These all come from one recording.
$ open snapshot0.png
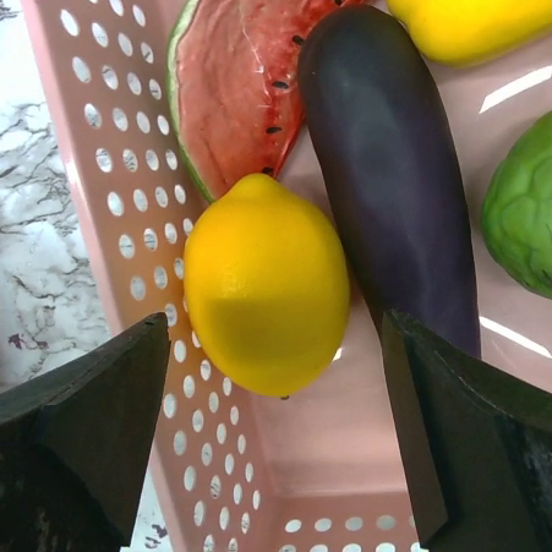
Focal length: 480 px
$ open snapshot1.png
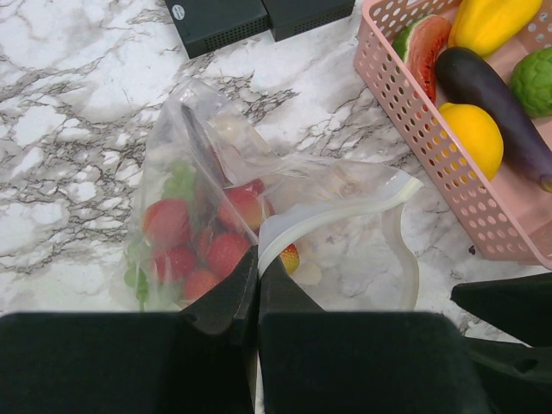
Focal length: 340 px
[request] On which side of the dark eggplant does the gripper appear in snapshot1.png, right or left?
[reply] Left.
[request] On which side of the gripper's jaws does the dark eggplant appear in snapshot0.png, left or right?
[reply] Right.
